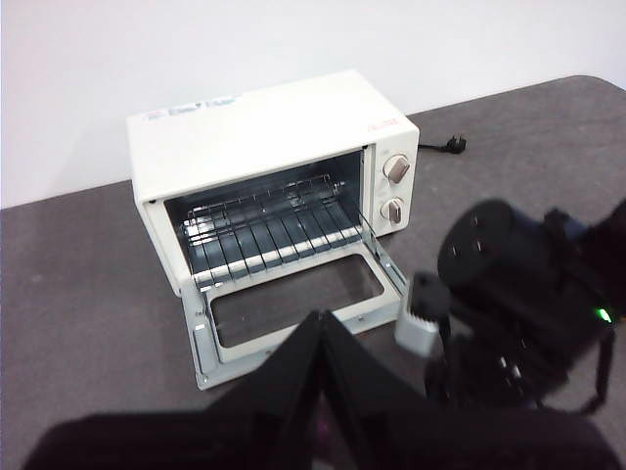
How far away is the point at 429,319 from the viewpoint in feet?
1.10

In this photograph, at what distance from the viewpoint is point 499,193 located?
2.584 ft

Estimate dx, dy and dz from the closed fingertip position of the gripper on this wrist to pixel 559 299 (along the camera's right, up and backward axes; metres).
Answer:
(0.153, -0.011, -0.165)

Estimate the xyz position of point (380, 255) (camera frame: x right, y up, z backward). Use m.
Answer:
(0.084, -0.028, -0.631)

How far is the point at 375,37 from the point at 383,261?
486mm

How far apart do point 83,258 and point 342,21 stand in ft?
2.01

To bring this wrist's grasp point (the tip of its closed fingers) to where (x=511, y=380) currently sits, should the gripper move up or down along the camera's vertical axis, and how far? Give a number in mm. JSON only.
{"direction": "down", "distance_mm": 73}

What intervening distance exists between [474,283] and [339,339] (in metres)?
0.21

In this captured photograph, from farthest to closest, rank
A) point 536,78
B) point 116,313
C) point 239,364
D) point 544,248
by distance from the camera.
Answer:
1. point 536,78
2. point 116,313
3. point 239,364
4. point 544,248

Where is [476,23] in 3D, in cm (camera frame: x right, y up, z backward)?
(32.1, 43.7, -91.8)

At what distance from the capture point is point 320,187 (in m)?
0.75

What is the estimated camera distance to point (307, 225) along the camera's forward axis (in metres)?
0.70

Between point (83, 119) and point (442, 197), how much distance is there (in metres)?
0.64

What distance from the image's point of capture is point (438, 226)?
2.400 feet

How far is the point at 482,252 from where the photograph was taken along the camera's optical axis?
0.30 metres

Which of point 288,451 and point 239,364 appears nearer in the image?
point 288,451

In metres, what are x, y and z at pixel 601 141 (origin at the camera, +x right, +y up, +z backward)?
(0.556, 0.187, -0.885)

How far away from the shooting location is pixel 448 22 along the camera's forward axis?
0.90 meters

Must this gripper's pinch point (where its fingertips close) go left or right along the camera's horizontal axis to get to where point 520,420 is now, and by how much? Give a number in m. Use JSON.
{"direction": "right", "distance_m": 0.024}

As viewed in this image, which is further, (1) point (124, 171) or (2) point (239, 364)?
(1) point (124, 171)

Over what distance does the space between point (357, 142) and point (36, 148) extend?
59.5cm

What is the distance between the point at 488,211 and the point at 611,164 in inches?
26.54

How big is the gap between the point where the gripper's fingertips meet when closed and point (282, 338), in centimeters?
43.0

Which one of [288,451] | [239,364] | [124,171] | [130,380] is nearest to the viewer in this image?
[288,451]

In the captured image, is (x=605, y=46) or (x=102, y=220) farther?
(x=605, y=46)

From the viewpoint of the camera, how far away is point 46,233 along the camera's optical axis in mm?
771

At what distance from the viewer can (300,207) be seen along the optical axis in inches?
28.72
